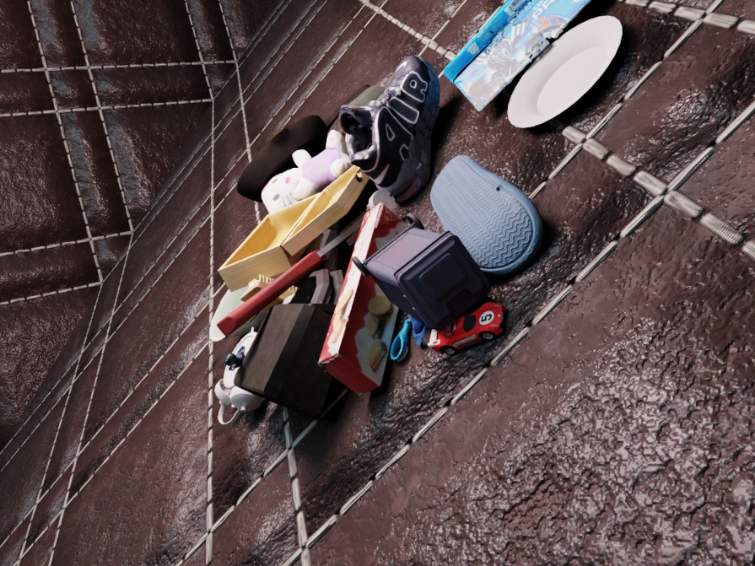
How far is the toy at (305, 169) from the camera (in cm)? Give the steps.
Edges: (261, 199), (348, 146)
Real size across the line of sight ≈ 19.4 cm
Size in pixels = √((348 - 261)² + (199 - 146)²) = 102 px
Focal length ≈ 770 px
Depth = focal length · real size / size in pixels = 770 · 19.4 / 102 = 146.5 cm
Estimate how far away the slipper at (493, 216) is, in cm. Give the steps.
Edges: (443, 167), (530, 261)
Real size across the line of sight ≈ 15.0 cm
Size in pixels = √((530 - 443)² + (261 - 167)²) = 128 px
Depth = focal length · real size / size in pixels = 770 · 15.0 / 128 = 90.2 cm
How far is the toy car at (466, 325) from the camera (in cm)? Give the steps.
Edges: (428, 347), (505, 307)
Real size across the line of sight ≈ 9.3 cm
Size in pixels = √((505 - 428)² + (347 - 307)²) = 87 px
Depth = focal length · real size / size in pixels = 770 · 9.3 / 87 = 82.3 cm
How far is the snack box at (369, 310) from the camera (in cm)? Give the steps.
Edges: (396, 213), (346, 386)
Real size across the line of sight ≈ 23.3 cm
Size in pixels = √((396 - 346)² + (386 - 213)²) = 180 px
Depth = focal length · real size / size in pixels = 770 · 23.3 / 180 = 99.7 cm
